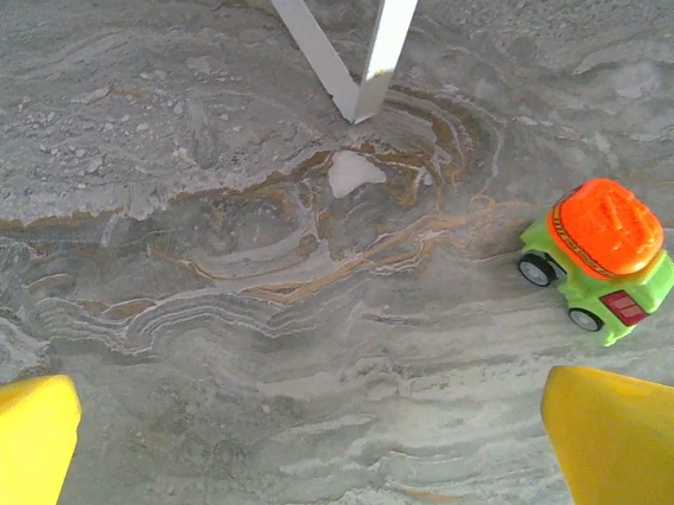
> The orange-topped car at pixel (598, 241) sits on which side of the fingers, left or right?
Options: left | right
right
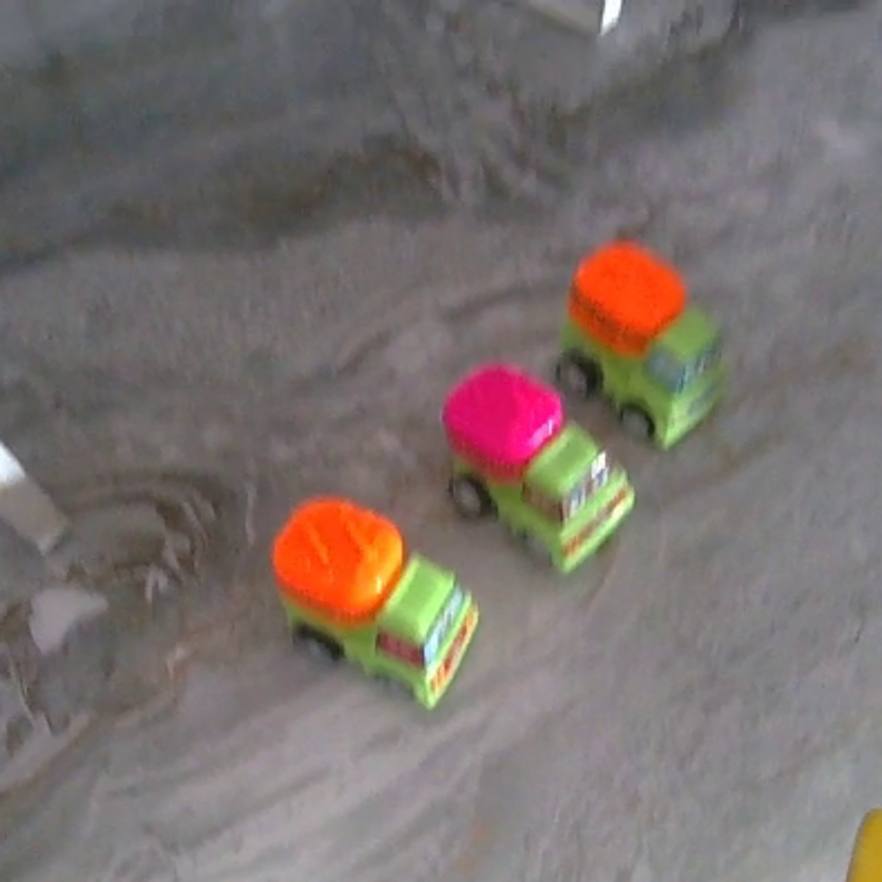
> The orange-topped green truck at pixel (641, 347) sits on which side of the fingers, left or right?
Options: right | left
right
